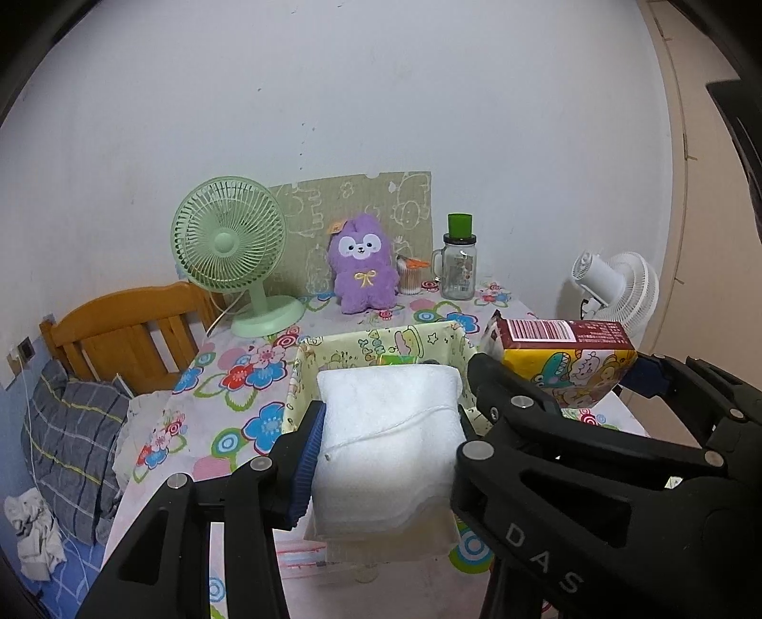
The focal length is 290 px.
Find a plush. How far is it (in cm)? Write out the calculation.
Position in the image: (358, 250)
Endpoints: (333, 270), (391, 257)
Size in pixels = sqrt((391 - 333)**2 + (270 - 257)**2) = 59 px
Actual size ~ 12.6 cm
Depth = focal length * actual size / size in pixels = 290 * 12.6 / 59 = 61.9 cm
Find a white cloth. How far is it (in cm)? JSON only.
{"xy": [393, 435], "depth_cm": 9.7}
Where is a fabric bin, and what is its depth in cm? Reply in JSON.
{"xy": [443, 342], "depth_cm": 36.4}
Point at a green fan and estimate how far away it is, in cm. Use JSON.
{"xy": [228, 226], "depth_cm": 41.2}
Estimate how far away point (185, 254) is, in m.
0.421
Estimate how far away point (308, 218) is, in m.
0.637
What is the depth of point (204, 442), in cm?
32.3
